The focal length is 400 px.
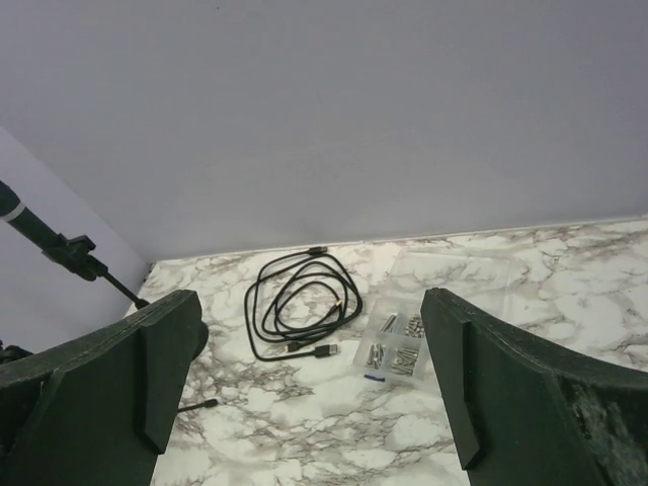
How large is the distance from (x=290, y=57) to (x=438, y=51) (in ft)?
0.701

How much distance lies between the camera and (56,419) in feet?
0.228

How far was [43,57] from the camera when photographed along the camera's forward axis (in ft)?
2.205

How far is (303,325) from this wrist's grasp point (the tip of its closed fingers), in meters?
0.623

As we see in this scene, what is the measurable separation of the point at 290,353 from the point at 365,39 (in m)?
0.525

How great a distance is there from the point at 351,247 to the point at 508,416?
772mm

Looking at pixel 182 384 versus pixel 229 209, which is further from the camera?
pixel 229 209

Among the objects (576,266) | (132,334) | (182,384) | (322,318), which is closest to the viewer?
(132,334)

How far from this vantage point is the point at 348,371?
2.165 feet

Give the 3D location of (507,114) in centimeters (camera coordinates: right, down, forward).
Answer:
(26.9, -19.4, 58.6)

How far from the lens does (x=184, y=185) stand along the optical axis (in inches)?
33.29

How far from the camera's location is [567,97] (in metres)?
0.550

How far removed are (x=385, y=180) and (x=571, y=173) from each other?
0.995ft

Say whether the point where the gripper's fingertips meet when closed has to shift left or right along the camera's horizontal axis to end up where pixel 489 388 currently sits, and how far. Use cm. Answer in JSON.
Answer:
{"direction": "right", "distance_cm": 4.3}

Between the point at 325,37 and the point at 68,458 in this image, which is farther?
the point at 325,37

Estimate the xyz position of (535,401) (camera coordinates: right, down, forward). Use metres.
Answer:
(0.037, 0.028, 0.071)

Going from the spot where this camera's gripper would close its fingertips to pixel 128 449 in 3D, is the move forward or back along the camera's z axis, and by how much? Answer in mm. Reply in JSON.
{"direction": "back", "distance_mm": 55}

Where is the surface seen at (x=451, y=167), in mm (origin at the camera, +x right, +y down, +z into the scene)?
(212, -133, 678)

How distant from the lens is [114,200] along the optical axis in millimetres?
933

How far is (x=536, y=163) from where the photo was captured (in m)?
0.638

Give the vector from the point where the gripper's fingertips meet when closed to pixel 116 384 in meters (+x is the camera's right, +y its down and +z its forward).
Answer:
(-0.041, 0.012, -0.060)

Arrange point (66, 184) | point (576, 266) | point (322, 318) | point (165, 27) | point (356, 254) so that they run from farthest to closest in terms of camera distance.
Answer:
point (66, 184), point (356, 254), point (322, 318), point (576, 266), point (165, 27)

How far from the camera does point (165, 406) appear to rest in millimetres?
116

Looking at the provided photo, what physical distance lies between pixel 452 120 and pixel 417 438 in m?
0.472

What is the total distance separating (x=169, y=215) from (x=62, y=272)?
0.873 feet

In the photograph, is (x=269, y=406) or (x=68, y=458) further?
(x=269, y=406)

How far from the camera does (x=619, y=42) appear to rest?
48.8 centimetres
